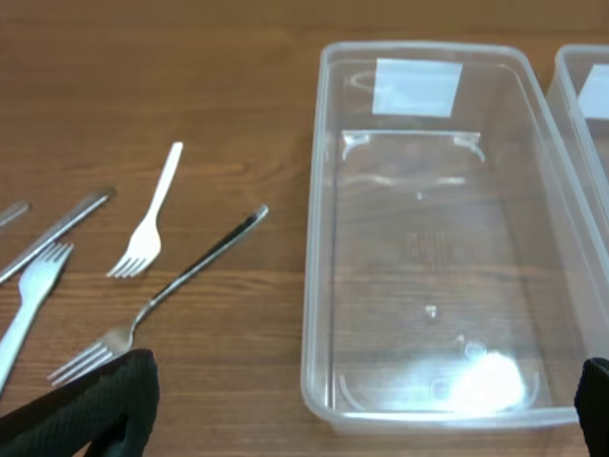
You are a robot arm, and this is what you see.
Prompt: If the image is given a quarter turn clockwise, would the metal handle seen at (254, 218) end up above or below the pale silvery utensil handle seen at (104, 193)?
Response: below

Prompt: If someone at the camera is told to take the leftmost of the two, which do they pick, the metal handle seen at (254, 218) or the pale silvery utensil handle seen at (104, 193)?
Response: the pale silvery utensil handle

